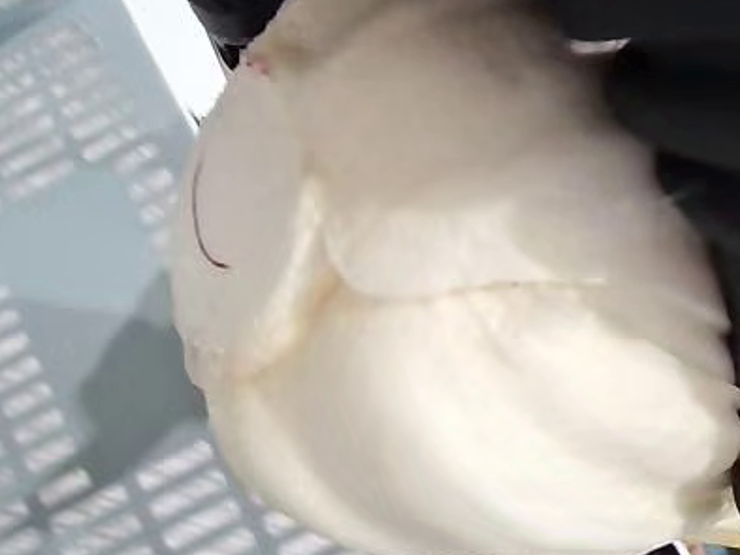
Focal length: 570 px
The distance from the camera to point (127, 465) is twenty-six centimetres.
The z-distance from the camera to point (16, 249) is thirty centimetres.
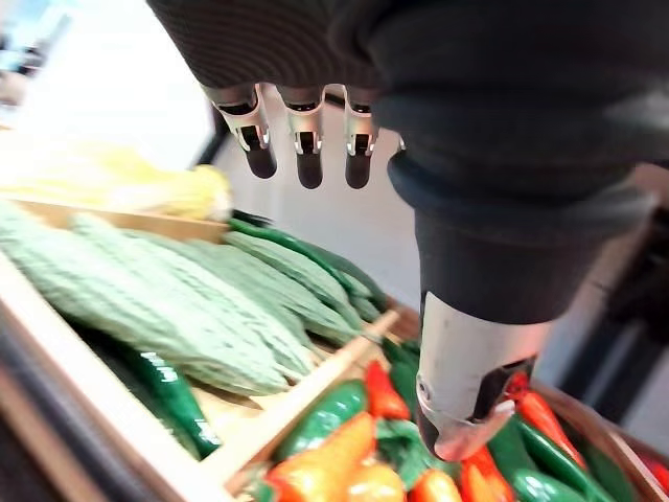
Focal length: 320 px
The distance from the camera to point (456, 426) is ten centimetres.
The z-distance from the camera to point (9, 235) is twenty-two centimetres.
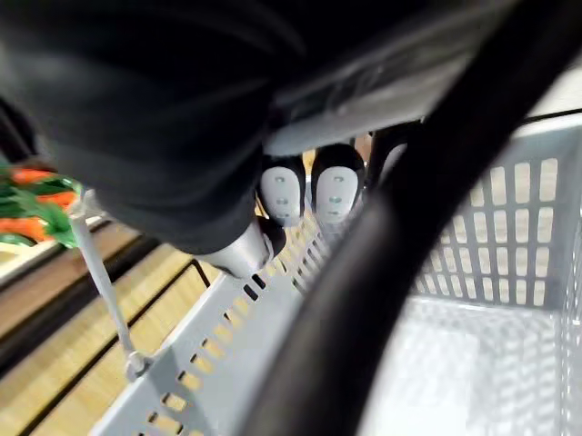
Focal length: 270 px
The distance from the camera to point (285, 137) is seven centimetres.
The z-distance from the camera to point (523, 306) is twenty-seven centimetres.
